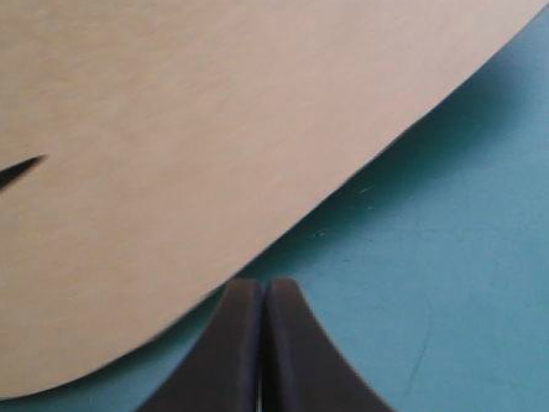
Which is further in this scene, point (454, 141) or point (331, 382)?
point (454, 141)

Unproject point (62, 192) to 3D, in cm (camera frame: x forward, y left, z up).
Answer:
(27.3, 9.6, 0.6)

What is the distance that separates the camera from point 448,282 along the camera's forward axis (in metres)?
0.266

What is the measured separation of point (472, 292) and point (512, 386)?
38 millimetres

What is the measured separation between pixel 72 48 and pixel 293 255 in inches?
6.26

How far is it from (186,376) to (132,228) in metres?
0.189

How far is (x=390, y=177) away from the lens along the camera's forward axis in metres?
0.289

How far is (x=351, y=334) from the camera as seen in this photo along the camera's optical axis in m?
0.253

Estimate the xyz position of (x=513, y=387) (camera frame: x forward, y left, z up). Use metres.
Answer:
(0.248, -0.092, -0.070)

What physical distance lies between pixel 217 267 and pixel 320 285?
0.044 m

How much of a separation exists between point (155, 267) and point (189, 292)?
0.73 inches

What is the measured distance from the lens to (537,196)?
289 mm

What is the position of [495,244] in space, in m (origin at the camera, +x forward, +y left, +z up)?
(0.276, -0.097, -0.017)

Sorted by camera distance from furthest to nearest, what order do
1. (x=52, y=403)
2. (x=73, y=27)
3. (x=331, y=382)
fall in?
(x=73, y=27) → (x=52, y=403) → (x=331, y=382)

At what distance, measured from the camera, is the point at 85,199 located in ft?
0.892

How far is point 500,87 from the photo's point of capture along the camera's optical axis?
0.319 meters

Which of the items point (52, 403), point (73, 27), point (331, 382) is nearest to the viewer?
point (331, 382)

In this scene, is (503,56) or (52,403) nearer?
(52,403)

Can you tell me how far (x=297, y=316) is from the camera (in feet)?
0.338

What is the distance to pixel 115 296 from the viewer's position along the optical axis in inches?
9.99

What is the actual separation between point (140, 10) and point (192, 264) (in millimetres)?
147

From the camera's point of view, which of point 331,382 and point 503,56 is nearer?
point 331,382

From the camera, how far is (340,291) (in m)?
0.261
